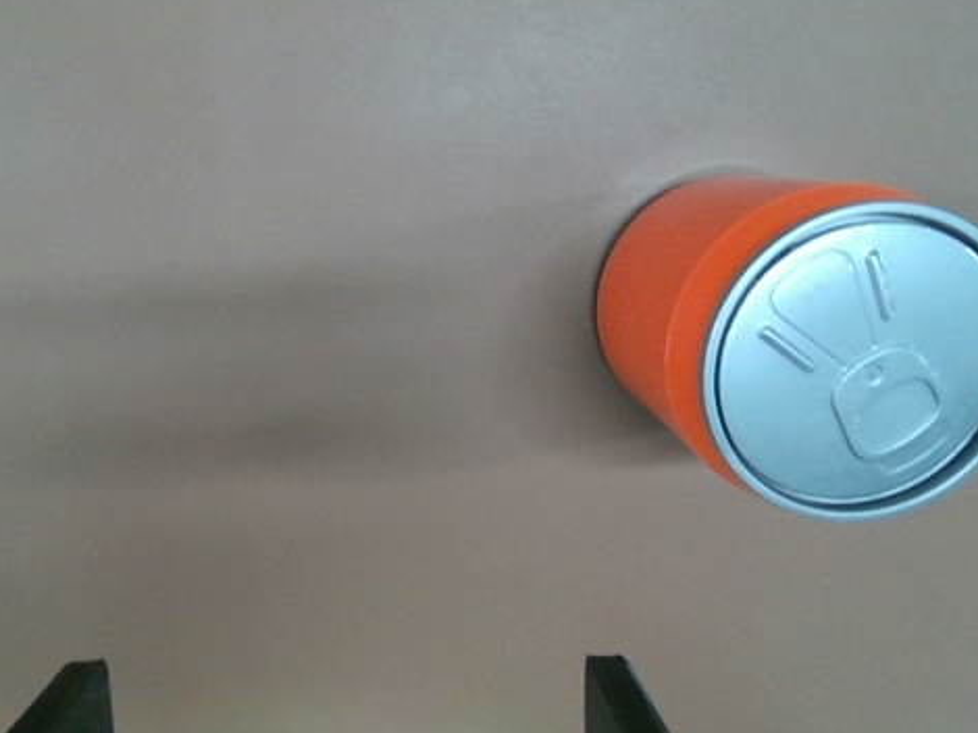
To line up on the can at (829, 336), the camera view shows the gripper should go up.
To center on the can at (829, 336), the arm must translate right.
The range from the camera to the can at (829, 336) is thirty-nine centimetres.
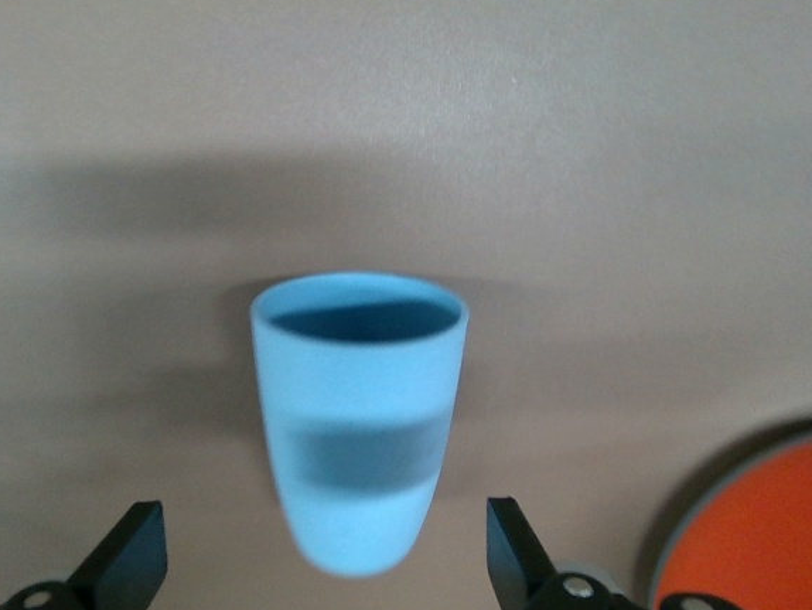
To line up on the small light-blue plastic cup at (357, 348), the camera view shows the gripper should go up.
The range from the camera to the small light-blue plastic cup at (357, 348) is eighteen centimetres.
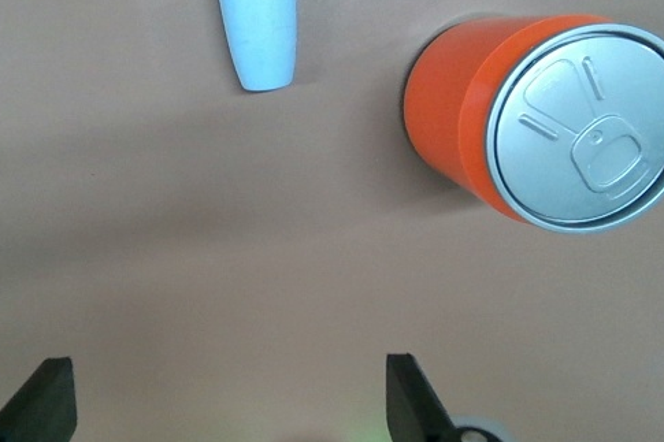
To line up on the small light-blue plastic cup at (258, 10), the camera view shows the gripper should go up.
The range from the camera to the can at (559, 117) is forty centimetres.
